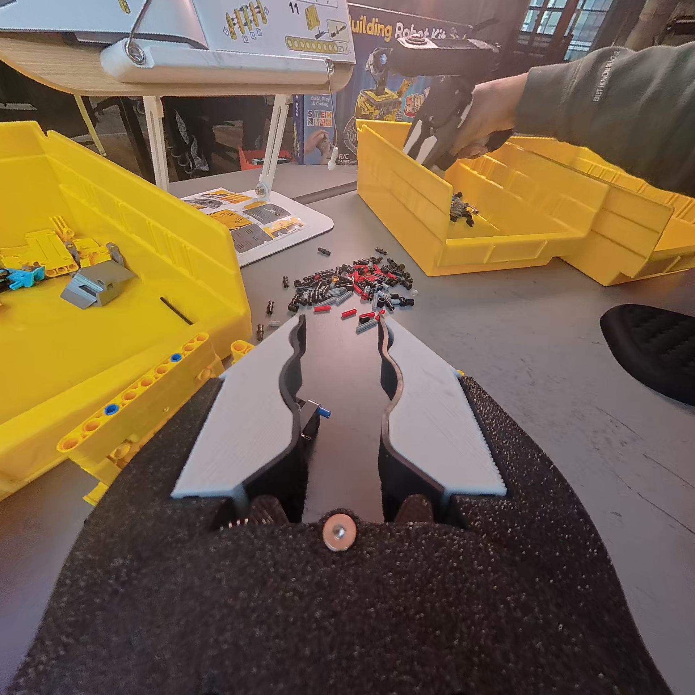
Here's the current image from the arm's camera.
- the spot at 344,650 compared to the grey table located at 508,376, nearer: spot at 344,650
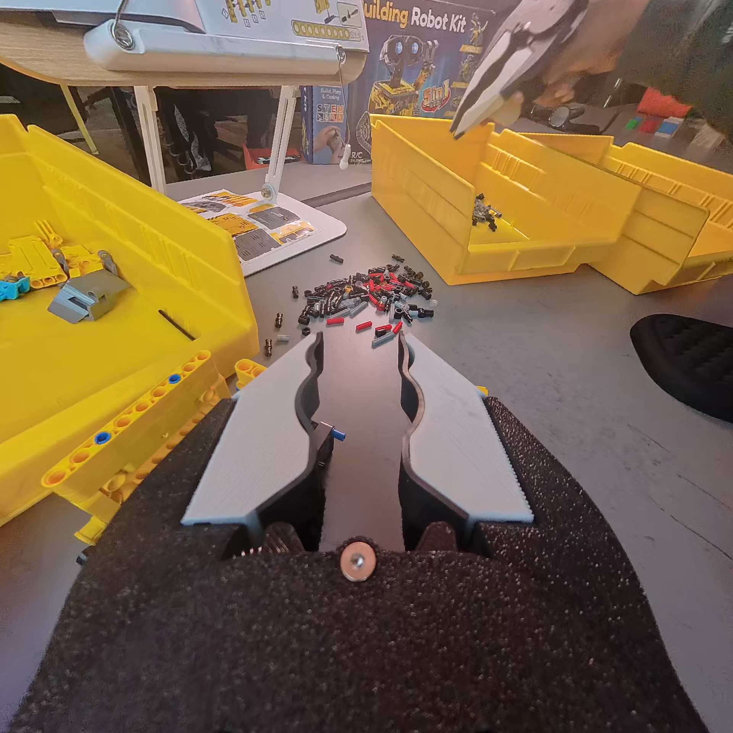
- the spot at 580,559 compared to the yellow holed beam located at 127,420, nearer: spot at 580,559
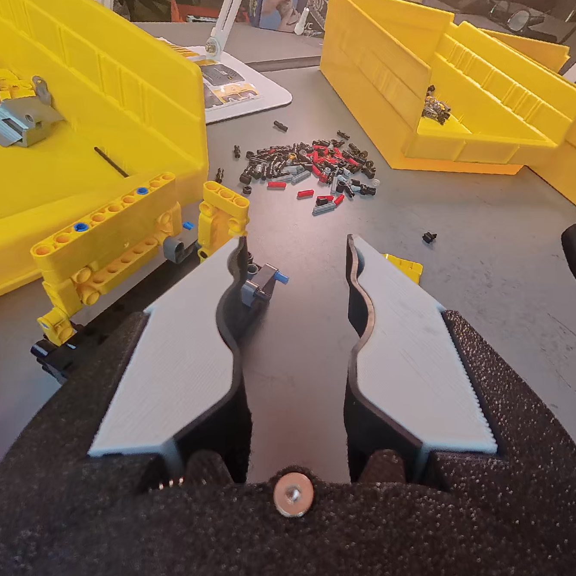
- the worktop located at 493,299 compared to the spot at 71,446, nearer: spot at 71,446
